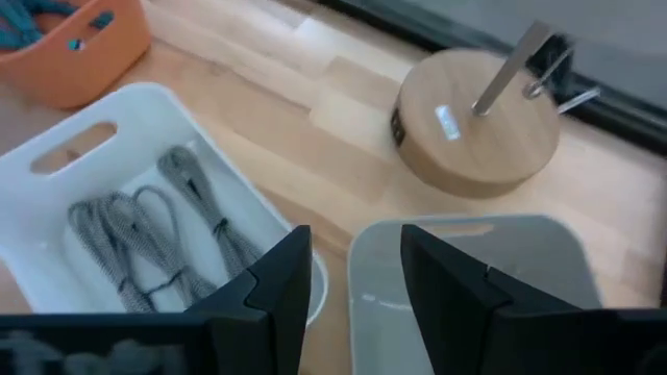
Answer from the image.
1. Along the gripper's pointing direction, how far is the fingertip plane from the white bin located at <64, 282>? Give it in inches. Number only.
3.8
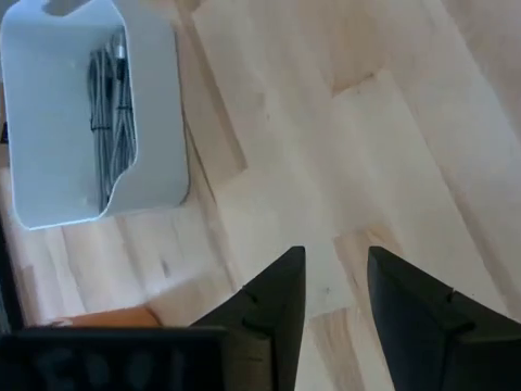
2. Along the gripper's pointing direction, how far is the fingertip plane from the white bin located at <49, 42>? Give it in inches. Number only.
10.5
